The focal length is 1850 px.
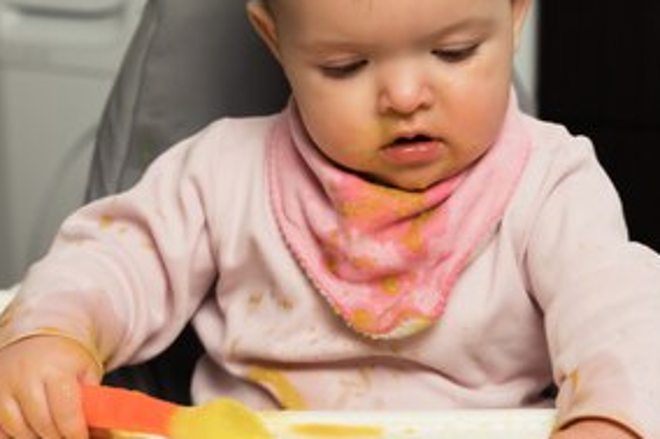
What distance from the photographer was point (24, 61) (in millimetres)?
2238

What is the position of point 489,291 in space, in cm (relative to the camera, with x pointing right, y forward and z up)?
(10, 119, -5)

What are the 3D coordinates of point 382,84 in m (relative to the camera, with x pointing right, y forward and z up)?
(0.03, 1.09, 0.08)

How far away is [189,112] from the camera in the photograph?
1402 mm

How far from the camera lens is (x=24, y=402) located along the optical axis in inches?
39.4

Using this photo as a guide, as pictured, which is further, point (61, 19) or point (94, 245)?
point (61, 19)

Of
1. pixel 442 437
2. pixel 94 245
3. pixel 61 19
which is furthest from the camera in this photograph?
pixel 61 19

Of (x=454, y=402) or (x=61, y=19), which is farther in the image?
(x=61, y=19)

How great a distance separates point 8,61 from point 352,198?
1.16 meters

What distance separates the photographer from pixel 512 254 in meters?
1.18

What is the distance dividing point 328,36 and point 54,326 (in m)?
0.23

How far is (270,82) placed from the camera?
1416 mm

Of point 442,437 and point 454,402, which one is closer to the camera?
point 442,437

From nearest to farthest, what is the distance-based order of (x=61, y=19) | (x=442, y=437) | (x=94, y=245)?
(x=442, y=437) < (x=94, y=245) < (x=61, y=19)

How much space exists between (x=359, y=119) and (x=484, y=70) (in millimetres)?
81

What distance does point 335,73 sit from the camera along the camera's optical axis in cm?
111

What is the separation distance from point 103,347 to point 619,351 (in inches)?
12.5

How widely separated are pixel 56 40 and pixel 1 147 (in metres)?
0.16

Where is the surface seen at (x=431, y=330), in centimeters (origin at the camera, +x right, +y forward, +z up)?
(7, 119, -7)

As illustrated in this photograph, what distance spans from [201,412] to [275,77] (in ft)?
1.74

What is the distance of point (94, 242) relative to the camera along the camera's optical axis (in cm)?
119

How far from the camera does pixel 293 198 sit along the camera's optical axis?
1218 mm

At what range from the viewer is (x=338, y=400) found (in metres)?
1.21
